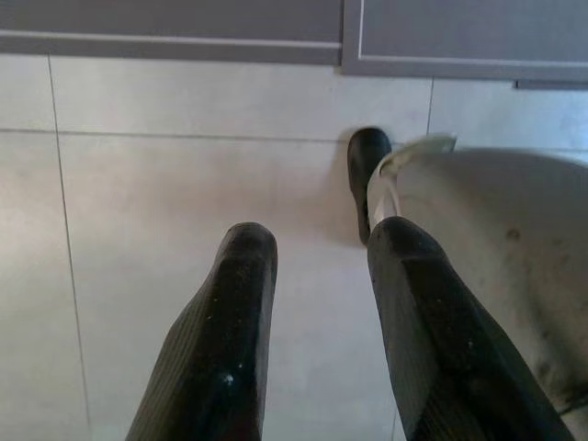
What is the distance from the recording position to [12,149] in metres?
0.58

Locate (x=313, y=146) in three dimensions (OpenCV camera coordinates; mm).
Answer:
(25, -112, 576)

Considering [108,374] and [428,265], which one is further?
[108,374]

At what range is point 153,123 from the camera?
22.25 inches

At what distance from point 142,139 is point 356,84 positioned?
0.33m

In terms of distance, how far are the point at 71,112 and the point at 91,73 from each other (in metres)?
0.07

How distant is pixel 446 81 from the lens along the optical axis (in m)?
0.56

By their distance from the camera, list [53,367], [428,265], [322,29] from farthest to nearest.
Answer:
[53,367]
[322,29]
[428,265]

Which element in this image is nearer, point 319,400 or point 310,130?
point 310,130

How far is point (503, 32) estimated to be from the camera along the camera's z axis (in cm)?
53.6

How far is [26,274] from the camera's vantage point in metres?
0.62

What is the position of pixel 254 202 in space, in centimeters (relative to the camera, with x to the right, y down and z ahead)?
(-6.6, -2.7, 59.1)

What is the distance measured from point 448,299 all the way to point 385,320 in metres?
0.03

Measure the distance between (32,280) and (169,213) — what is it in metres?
0.27

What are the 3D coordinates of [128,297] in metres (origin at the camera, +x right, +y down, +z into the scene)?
(-0.282, 0.130, 0.624)

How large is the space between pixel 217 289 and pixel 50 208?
2.128ft

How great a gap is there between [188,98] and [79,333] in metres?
0.44

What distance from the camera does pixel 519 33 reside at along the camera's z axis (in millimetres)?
536

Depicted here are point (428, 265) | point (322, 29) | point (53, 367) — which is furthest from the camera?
point (53, 367)

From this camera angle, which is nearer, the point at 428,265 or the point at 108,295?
the point at 428,265

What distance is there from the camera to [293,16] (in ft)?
1.75

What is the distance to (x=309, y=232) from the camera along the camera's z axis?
60.2 centimetres

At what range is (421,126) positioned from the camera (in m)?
0.57
